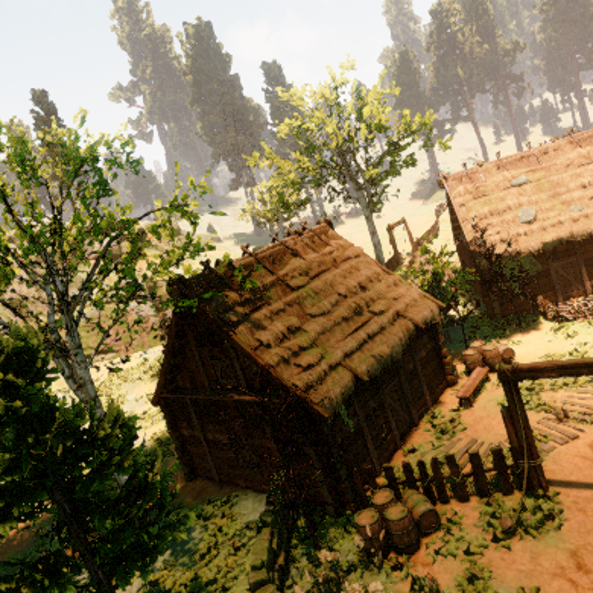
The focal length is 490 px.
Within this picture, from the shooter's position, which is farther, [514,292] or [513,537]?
[514,292]

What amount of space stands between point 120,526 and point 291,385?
18.2ft

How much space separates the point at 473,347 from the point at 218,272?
37.4 feet

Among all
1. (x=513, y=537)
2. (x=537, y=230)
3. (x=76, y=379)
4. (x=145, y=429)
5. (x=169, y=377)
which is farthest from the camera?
(x=145, y=429)

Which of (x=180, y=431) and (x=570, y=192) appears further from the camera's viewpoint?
(x=570, y=192)

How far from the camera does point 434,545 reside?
1273 centimetres

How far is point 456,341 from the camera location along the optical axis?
82.4ft

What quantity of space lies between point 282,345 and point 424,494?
6.02m

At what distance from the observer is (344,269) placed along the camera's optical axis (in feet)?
63.8

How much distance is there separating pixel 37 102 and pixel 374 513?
61996mm

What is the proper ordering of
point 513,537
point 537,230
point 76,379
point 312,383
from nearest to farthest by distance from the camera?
point 513,537 → point 312,383 → point 76,379 → point 537,230

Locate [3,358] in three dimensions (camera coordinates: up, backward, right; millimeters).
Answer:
(-1152, -9763, -5677)

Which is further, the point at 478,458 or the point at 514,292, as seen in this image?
the point at 514,292

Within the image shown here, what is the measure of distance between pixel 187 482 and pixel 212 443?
2.71 meters

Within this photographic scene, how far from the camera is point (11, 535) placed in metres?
21.0

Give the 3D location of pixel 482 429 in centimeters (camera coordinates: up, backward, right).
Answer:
(-442, -1675, 631)

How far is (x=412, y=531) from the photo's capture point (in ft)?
41.4

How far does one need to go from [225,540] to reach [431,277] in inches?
608

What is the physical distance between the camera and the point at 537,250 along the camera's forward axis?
79.3ft

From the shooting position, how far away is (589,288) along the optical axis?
24.5 metres

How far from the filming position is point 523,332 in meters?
23.1

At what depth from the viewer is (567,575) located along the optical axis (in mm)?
10754

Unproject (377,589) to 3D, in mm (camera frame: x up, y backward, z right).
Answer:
(-6105, -10828, 1732)
